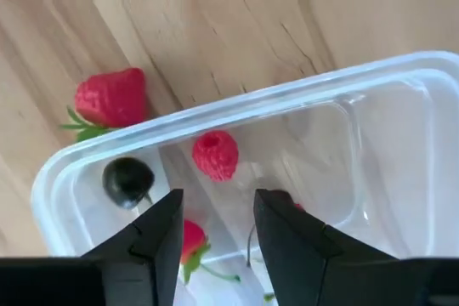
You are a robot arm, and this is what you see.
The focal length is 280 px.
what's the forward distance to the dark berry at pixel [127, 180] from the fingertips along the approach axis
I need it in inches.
approximately 0.8 inches
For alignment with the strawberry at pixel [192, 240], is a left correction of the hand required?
yes
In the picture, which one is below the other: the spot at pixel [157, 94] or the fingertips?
the fingertips
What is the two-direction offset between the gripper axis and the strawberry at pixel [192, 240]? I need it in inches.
0.6 inches left; 1.6 inches down
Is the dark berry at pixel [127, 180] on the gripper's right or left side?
left
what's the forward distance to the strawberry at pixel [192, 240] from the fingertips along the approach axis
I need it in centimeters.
approximately 2.9 centimeters
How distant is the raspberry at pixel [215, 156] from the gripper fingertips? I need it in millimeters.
approximately 26 millimeters
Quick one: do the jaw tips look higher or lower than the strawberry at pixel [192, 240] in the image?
higher
